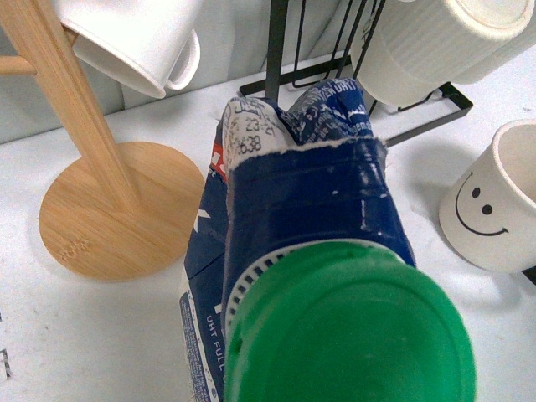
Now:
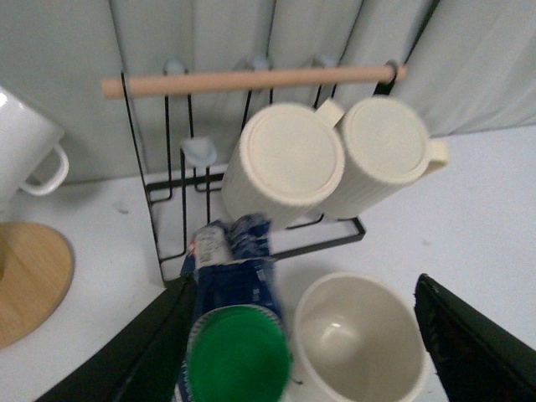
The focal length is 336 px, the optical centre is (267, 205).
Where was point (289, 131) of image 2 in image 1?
out of view
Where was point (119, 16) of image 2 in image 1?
out of view
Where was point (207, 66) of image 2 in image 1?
out of view
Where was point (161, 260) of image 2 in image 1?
hidden
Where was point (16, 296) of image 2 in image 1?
[162, 212]
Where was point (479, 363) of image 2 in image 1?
on the gripper
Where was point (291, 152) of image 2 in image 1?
out of view
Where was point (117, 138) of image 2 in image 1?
[215, 28]
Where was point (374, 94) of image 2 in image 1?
out of view
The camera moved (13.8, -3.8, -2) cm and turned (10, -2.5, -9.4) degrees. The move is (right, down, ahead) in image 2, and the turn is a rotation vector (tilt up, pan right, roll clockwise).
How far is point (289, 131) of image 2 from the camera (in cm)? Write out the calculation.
In image 1: out of view, so can't triangulate
Estimated depth ≈ 23.1 cm
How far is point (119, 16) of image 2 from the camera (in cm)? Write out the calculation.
In image 1: out of view, so can't triangulate
Estimated depth ≈ 24.9 cm
